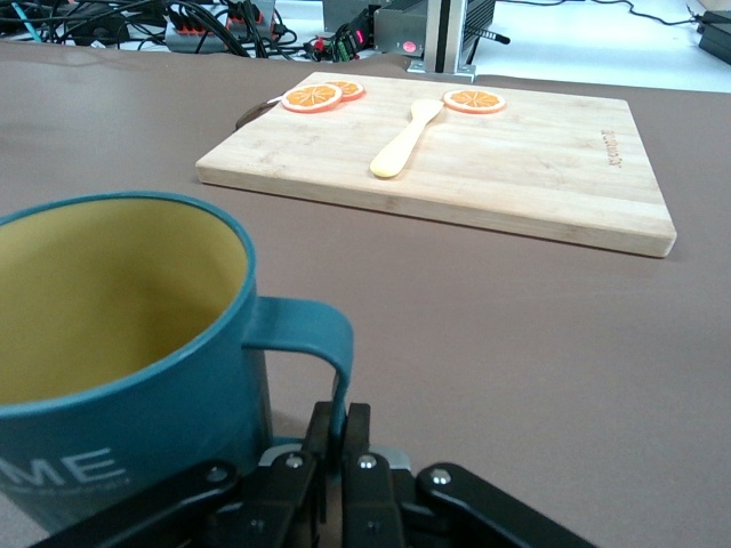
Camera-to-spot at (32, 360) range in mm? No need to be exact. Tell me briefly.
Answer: Maybe 130 mm.
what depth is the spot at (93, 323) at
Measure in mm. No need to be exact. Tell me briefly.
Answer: Looks like 143 mm.
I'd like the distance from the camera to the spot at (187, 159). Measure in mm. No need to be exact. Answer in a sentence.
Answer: Its depth is about 374 mm.
